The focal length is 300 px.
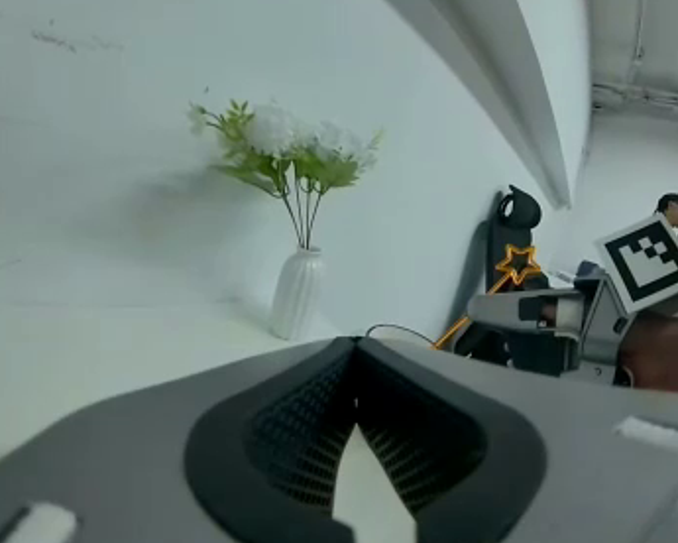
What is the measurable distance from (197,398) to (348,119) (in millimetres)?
477

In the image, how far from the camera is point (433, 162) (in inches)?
27.32

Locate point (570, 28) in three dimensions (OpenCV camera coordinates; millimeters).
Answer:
(1180, -1131, 900)

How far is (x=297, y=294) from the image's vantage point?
38.4 centimetres

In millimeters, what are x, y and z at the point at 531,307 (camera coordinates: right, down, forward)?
(161, 38, 230)

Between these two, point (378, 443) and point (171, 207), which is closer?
point (378, 443)

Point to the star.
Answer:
(515,264)

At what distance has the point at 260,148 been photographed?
243 millimetres

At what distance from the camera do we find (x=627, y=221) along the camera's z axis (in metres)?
3.077

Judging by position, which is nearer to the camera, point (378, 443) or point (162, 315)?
point (378, 443)

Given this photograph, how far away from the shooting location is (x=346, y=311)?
68.1 centimetres

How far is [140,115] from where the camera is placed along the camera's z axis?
257mm

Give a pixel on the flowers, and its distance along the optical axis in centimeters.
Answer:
(289, 158), 27.6 centimeters

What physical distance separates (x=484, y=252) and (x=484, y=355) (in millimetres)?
456

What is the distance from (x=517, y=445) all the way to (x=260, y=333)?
37.3 centimetres

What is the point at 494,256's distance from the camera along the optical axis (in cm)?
107.3

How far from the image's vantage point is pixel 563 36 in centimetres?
78.4

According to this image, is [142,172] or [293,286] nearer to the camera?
[142,172]

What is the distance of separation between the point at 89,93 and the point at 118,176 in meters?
0.094
